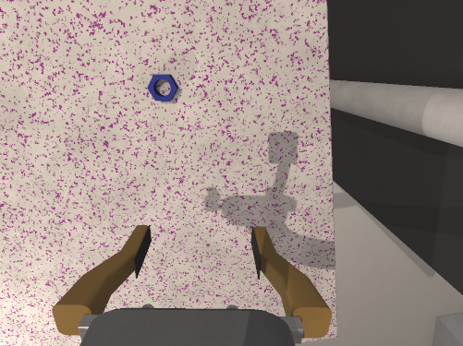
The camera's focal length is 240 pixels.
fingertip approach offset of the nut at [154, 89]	6.7 inches
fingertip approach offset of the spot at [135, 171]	7.2 inches
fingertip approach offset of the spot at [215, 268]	7.3 inches
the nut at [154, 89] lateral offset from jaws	Left 2.7 inches
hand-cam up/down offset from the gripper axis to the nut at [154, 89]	Up 3.3 inches
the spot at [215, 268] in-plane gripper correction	Right 0.3 inches, down 8.6 inches
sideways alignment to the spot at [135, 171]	Left 4.3 inches
